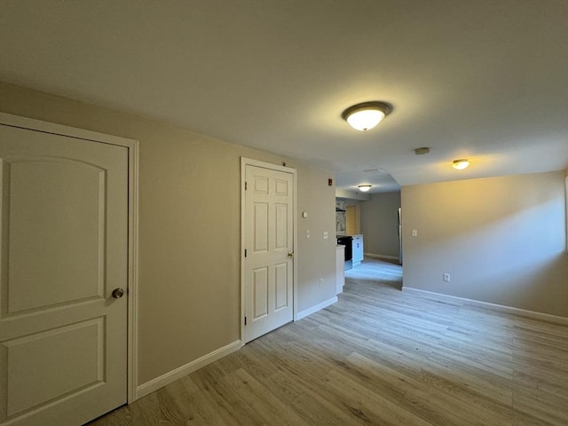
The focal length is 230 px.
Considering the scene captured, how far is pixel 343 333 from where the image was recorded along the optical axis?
293 centimetres

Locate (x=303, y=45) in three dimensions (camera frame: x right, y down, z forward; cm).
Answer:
(9, -82, 113)

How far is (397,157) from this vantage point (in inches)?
125

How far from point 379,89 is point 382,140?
3.64 feet

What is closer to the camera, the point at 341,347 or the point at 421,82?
the point at 421,82

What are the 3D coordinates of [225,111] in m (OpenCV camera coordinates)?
(-0.46, -0.81, 1.82)

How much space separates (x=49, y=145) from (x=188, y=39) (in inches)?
48.5

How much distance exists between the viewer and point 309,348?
2607mm

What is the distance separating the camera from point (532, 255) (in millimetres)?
3391

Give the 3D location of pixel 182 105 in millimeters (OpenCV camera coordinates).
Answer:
(-766, -813, 1729)

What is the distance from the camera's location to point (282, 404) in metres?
1.83

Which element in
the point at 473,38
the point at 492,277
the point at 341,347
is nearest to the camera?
the point at 473,38

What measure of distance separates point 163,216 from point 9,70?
4.00 ft

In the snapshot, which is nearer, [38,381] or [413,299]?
[38,381]

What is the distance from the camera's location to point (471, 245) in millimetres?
3893

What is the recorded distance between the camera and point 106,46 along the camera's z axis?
1135mm

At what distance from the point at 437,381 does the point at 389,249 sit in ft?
21.1

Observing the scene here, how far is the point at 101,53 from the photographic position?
1187 millimetres

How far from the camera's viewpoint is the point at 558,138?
7.80ft

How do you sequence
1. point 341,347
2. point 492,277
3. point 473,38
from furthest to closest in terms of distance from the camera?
point 492,277
point 341,347
point 473,38

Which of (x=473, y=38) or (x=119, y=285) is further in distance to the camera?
(x=119, y=285)

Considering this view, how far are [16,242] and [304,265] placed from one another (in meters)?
2.89

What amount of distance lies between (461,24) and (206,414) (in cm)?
281
